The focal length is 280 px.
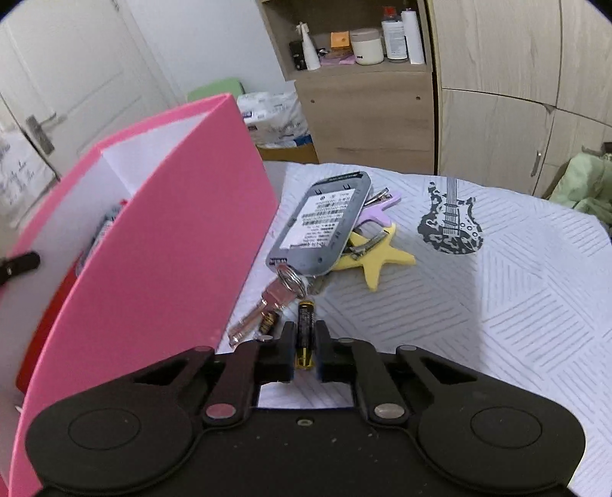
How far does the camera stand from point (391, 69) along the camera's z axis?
72.4 centimetres

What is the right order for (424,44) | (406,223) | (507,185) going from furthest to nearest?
(507,185)
(424,44)
(406,223)

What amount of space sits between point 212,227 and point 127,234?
6.4 centimetres

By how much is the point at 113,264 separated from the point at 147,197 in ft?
0.12

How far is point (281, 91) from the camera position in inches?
49.45

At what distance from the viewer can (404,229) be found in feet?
0.68

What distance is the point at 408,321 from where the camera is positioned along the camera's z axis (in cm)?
16.5

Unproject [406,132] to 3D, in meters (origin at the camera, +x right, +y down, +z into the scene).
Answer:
(0.359, -0.454, 0.881)

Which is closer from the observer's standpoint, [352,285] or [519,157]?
[352,285]

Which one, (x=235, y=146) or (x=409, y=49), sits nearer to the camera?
(x=235, y=146)

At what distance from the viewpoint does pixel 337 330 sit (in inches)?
6.82

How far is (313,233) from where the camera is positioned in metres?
0.20

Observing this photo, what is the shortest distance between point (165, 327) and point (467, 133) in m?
0.99

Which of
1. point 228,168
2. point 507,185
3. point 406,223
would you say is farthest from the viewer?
point 507,185

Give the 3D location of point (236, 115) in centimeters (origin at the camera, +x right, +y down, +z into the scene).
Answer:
(-4.7, -10.3, 17.8)

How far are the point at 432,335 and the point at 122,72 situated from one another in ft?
5.59

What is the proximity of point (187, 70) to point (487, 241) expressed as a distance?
5.620 feet

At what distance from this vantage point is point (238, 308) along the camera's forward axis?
0.653 feet

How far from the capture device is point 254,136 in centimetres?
125.6

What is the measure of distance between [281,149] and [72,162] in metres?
1.04

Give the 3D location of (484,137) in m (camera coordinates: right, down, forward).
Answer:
(0.601, -0.413, 0.741)

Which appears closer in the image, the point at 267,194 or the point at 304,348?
the point at 304,348

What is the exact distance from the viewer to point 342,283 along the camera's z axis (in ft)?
0.63
